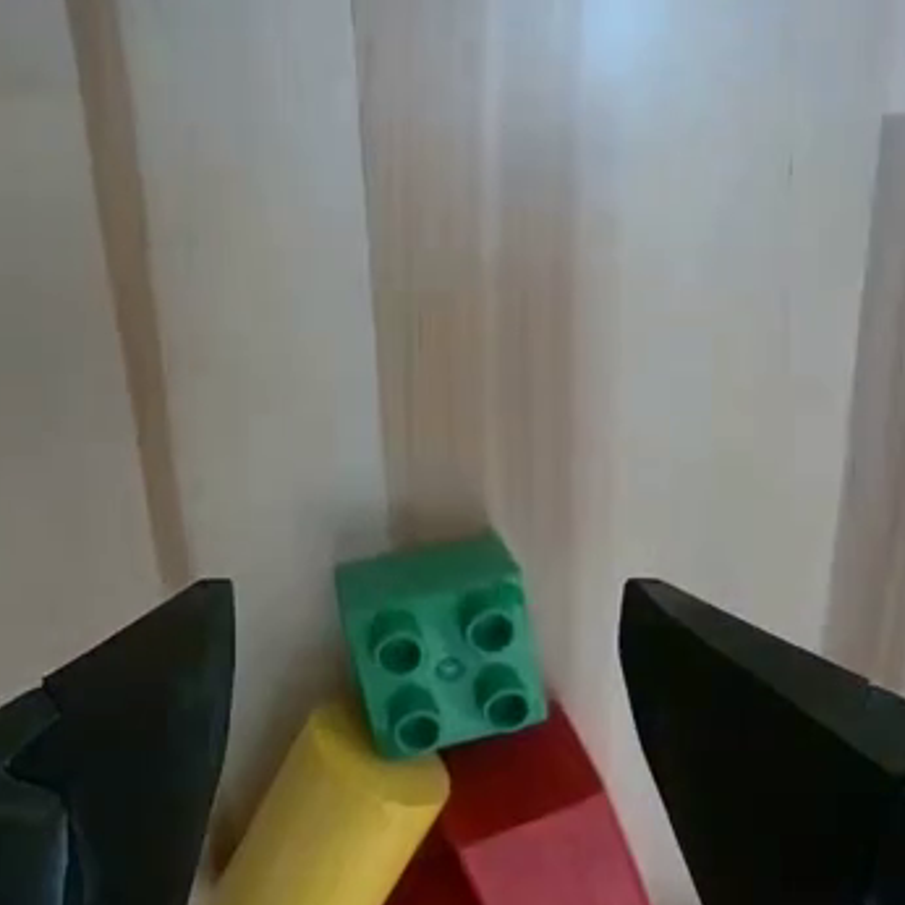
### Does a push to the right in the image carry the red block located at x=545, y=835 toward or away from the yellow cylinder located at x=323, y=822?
away from

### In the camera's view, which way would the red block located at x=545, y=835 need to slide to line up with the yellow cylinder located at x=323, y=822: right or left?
left

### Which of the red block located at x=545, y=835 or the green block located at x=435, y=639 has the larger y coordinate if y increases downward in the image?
the red block

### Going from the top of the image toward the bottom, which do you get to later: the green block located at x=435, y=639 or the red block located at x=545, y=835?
the red block

